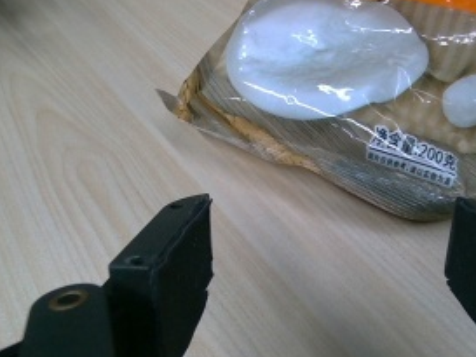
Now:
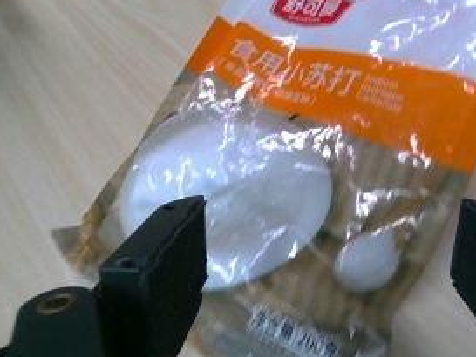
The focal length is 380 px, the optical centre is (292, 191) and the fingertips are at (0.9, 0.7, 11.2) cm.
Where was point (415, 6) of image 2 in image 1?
out of view
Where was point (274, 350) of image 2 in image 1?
[393, 169]
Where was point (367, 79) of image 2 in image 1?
out of view
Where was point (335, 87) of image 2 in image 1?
out of view
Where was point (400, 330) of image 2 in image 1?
out of view
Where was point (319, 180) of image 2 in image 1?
[414, 41]
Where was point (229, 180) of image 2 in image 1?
[331, 42]
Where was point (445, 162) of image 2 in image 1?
out of view
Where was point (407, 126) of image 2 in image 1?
out of view
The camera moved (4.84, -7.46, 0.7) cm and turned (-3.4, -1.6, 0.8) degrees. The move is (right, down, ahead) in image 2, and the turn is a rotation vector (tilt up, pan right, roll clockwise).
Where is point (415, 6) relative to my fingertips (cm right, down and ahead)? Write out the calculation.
Match in image 1: out of view, so can't triangulate
Estimated depth ≈ 17.2 cm
Right of the camera = (x − centre x) × depth / focal length = (415 − 292) × 17.2 / 380 = 5.6 cm
Down from the camera = (y − centre y) × depth / focal length = (6 − 191) × 17.2 / 380 = -8.4 cm
From the fingertips = (right, down, depth) − fingertips = (5.6, -8.4, 17.2) − (0.9, 0.7, 11.2) = (4.7, -9.1, 6.0) cm
Between the fingers? no
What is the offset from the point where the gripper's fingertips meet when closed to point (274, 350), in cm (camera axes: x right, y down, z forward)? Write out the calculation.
Match in image 1: (393, 169)
Lens distortion: small
With the camera's turn undone = (393, 169) rotated by (3.4, 1.6, -0.8) degrees = (405, 144)
Parallax in y = 144 − 350 = -206 px
Pixels from centre = 144 − 191 = -47 px
Depth = (focal length × move down − pixels from centre × move ahead) / parallax = (380 × (-7.46) − (-47) × 0.7) / (-206) = (-2834.8 − (-32.9)) / (-206) = -2801.9 / (-206) = 13.6 cm
Right of the camera = (x − centre x) × depth / focal length = (274 − 292) × 13.6 / 380 = -0.6 cm
Down from the camera = (y − centre y) × depth / focal length = (350 − 191) × 13.6 / 380 = 5.7 cm
From the fingertips = (right, down, depth) − fingertips = (-0.6, 5.7, 13.6) − (0.9, 0.7, 11.2) = (-1.5, 5.0, 2.4) cm
Between the fingers? no
